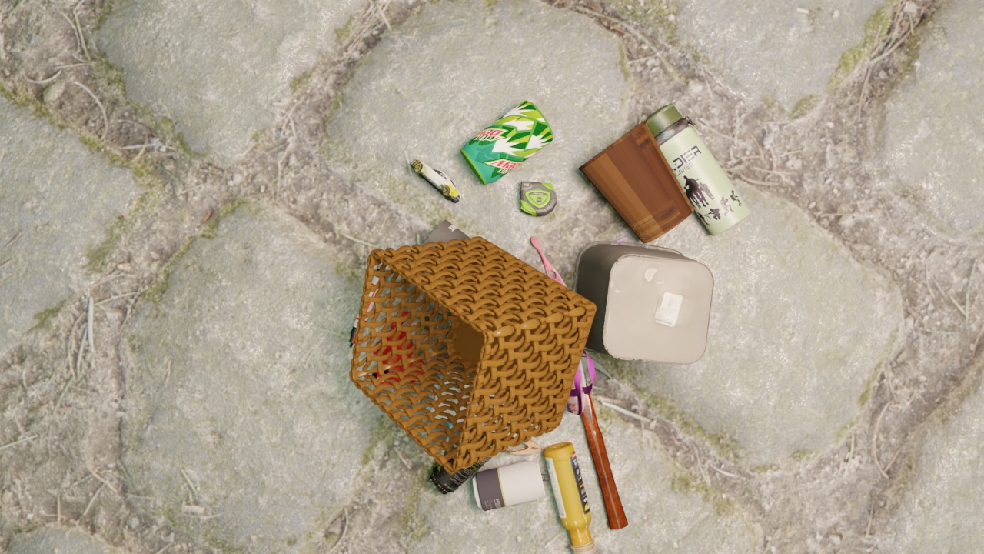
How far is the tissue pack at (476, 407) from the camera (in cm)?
117.0
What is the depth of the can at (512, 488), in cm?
118.8
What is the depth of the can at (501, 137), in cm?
120.1
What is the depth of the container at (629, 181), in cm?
117.8
